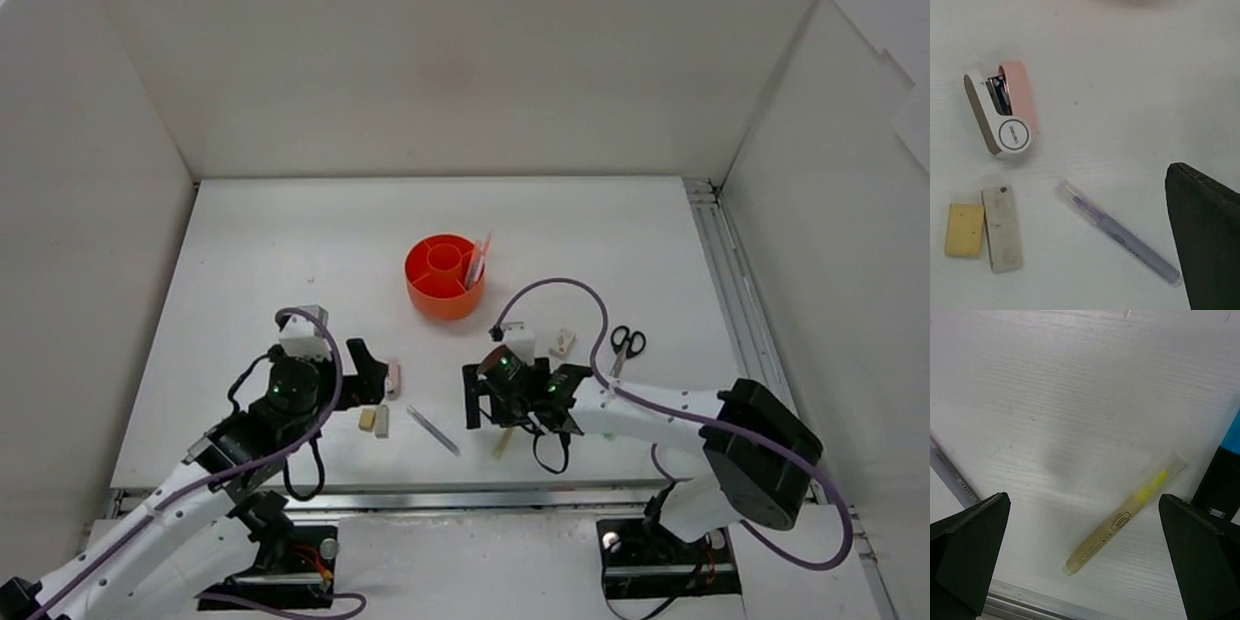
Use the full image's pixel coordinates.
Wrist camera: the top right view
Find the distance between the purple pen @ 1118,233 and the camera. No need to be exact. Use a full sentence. The purple pen @ 1118,233 sits 32 cm from the camera.
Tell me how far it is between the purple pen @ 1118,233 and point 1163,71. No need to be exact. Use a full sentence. The distance from the purple pen @ 1118,233 to point 1163,71 is 14 cm.
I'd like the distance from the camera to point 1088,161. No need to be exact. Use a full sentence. The depth of point 1088,161 is 33 cm.
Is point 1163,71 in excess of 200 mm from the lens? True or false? True.
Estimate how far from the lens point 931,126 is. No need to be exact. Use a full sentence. Measured from the camera, point 931,126 is 28 cm away.
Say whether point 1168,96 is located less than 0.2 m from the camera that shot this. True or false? False.
